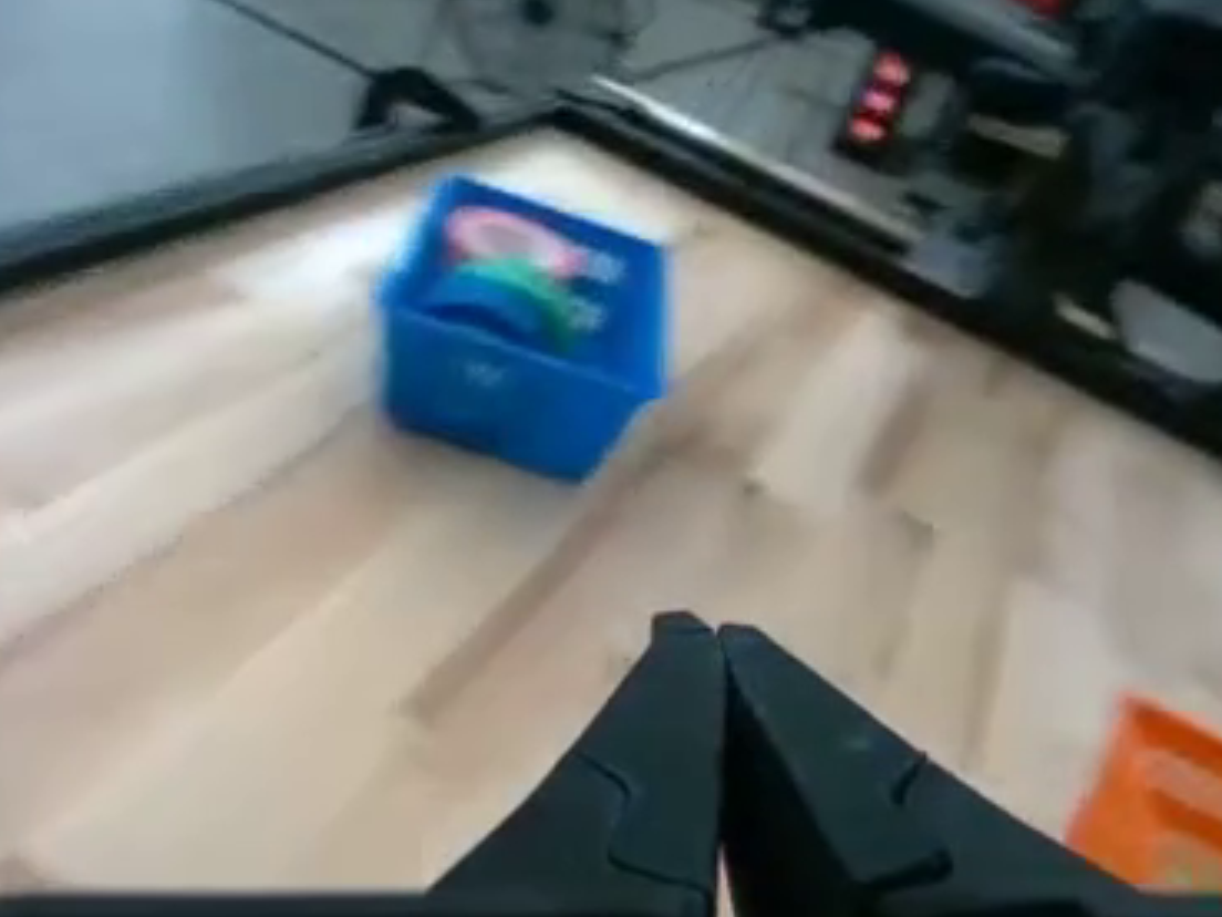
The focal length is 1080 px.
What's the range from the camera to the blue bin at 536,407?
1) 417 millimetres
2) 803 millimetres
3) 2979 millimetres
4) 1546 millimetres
1
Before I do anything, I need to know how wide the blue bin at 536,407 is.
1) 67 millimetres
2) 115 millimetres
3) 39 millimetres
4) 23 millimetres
2
